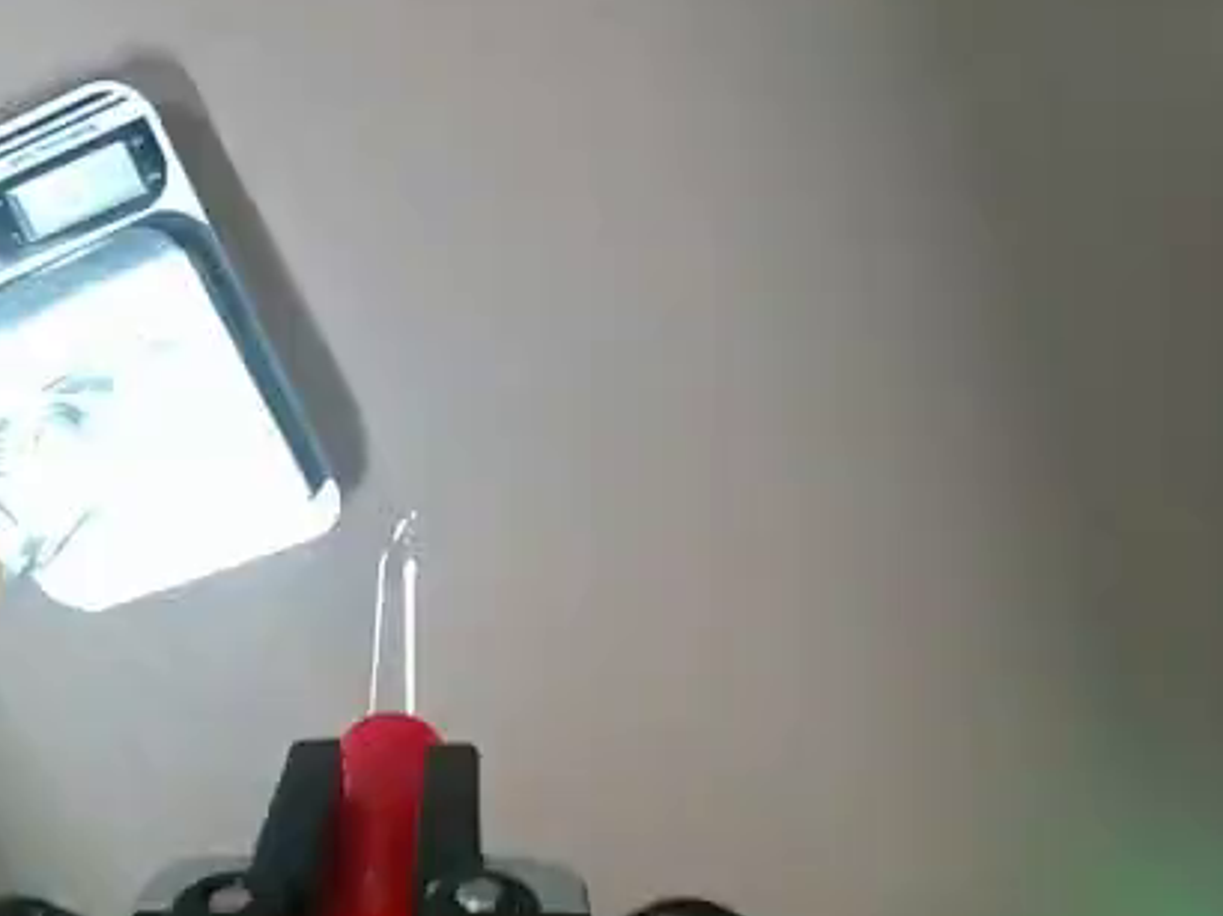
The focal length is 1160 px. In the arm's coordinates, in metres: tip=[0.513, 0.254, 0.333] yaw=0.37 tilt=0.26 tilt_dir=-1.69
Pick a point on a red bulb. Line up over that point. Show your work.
Red bulb: pixel (374, 884)
Spot straight below the gripper: (532, 256)
Gap right in the picture ≈ 0.004 m
Gap up in the picture ≈ 0.009 m (as if seen from straight overhead; perspective puts the point's pixel below the landing spot)
Picture right, in the arm's axes = (cos(yaw), sin(yaw)) = (cos(0.37), sin(0.37)) = (0.932, 0.362)
Picture up, in the arm's axes = (-sin(yaw), cos(yaw)) = (-0.362, 0.932)
Move = gap right × picture right + gap up × picture up = 0.004 × (0.932, 0.362) + 0.009 × (-0.362, 0.932) = (0.000, 0.010) m
Target = tip + move = (0.513, 0.254) + (0.000, 0.010) = (0.513, 0.264) m
Distance to move = √(0.000² + 0.010²) = 0.010 m
Lined up to begin with (within 0.02 m)? 0.010 < 0.02, so yes
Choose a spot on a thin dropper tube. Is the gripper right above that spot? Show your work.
Thin dropper tube: pixel (392, 631)
Spot straight below the gripper: (532, 256)
Gap right in the picture ≈ -0.062 m
Gap up in the picture ≈ -0.177 m
Picture right, in the arm's axes = (cos(yaw), sin(yaw)) = (cos(0.37), sin(0.37)) = (0.932, 0.362)
Picture up, in the arm's axes = (-sin(yaw), cos(yaw)) = (-0.362, 0.932)
Move = gap right × picture right + gap up × picture up = -0.062 × (0.932, 0.362) + (-0.177) × (-0.362, 0.932) = (0.006, -0.187) m
Target = tip + move = (0.513, 0.254) + (0.006, -0.187) = (0.519, 0.067) m
Distance to move = √(0.006² + (-0.187)²) = 0.187 m
Lined up (within 0.02 m)? 0.187 ≥ 0.02, so no
